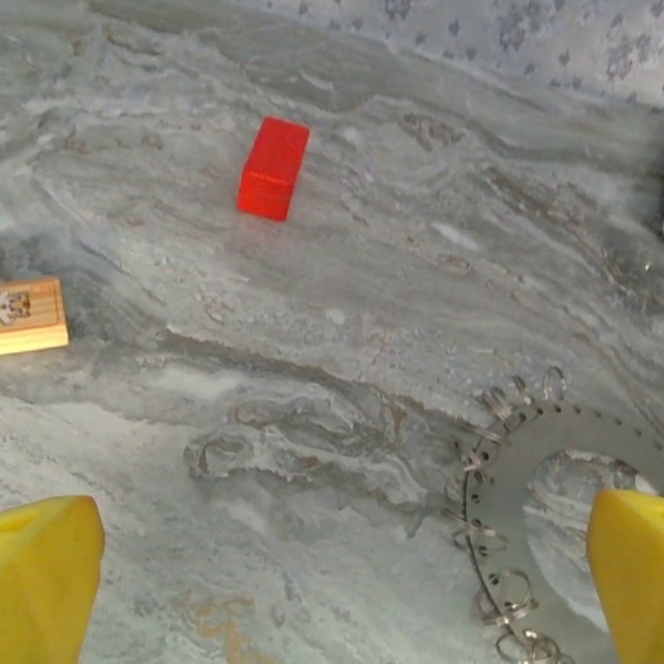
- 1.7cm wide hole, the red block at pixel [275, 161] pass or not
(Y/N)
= N
